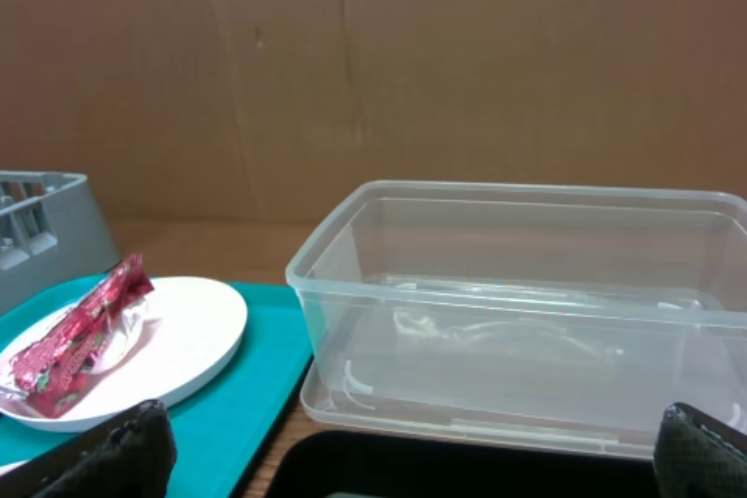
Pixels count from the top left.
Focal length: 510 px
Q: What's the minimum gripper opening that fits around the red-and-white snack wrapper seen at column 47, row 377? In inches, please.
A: approximately 1.9 in
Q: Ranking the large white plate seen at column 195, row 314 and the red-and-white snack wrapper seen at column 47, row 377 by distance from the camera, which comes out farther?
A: the large white plate
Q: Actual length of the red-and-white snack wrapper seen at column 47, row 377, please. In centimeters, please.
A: approximately 12.8 cm
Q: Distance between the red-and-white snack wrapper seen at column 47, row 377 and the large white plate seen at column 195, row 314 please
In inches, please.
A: approximately 5.2 in
